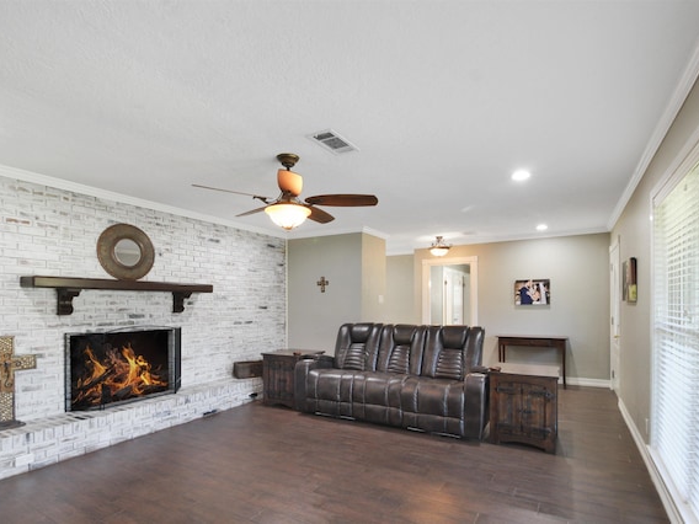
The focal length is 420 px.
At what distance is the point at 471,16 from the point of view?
5.51 feet

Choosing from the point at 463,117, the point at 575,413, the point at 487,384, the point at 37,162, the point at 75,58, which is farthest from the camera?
the point at 575,413

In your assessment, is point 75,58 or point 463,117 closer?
point 75,58

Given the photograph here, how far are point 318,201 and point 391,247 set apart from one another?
5854 millimetres

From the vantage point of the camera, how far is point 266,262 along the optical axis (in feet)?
21.9

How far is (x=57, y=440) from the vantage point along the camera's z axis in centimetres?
363

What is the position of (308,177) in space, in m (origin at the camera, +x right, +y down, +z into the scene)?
(-0.38, -0.78, 3.90)

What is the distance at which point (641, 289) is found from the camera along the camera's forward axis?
3.57 meters

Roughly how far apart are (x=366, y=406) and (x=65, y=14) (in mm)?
4126

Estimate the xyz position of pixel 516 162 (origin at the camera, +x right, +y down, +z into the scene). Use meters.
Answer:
(1.38, -0.82, 3.50)

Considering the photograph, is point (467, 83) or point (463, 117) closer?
point (467, 83)

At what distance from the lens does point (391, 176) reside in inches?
153

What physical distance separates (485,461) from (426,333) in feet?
5.68

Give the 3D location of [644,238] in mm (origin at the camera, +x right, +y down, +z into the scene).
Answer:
(2465, -200, 3526)

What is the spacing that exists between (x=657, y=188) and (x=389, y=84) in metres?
2.13

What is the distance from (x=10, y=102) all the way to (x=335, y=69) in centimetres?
192

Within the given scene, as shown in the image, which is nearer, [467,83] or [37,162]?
[467,83]

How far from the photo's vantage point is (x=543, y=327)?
6974 millimetres

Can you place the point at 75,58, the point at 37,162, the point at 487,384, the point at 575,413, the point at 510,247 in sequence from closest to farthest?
the point at 75,58 → the point at 37,162 → the point at 487,384 → the point at 575,413 → the point at 510,247

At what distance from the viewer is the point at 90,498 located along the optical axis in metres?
2.94

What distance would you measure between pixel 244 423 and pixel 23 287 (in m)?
2.51

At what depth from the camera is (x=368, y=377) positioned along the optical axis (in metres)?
4.75

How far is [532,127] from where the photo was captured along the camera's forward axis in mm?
2768
